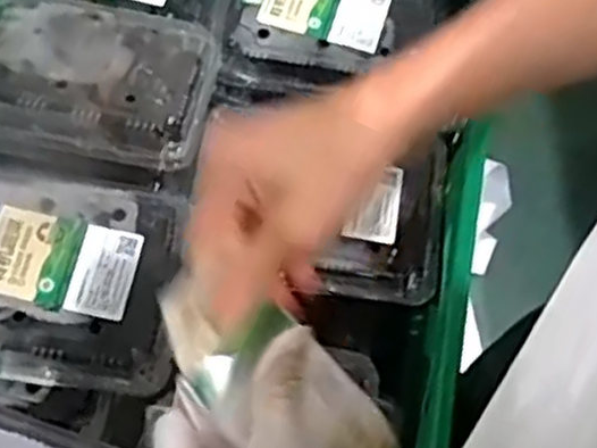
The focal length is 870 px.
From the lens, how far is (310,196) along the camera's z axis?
0.363 m

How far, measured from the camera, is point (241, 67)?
0.619 metres

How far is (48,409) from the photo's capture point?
529mm

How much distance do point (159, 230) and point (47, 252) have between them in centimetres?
6.8

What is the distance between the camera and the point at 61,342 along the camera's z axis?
0.488 m

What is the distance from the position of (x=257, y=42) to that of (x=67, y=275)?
0.220 metres

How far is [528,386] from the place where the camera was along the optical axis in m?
0.249

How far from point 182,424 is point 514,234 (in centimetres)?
110.6

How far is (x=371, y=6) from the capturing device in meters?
0.629

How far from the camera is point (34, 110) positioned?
527 millimetres

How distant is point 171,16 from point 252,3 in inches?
2.35

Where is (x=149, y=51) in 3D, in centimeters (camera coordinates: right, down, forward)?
(-10.1, -11.6, 57.8)

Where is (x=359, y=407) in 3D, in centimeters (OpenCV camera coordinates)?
(2.6, 7.9, 38.3)

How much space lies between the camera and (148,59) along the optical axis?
0.570 metres

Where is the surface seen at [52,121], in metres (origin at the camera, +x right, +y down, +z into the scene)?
(-0.152, -0.063, 0.528)

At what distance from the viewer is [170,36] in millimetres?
598

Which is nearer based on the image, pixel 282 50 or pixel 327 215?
pixel 327 215

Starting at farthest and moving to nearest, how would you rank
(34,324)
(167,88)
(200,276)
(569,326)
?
(167,88) > (34,324) > (200,276) > (569,326)

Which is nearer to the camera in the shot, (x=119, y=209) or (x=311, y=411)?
(x=311, y=411)

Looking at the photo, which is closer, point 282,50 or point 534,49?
point 534,49

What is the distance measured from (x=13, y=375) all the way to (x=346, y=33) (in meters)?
0.324

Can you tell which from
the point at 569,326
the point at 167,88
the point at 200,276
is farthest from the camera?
the point at 167,88
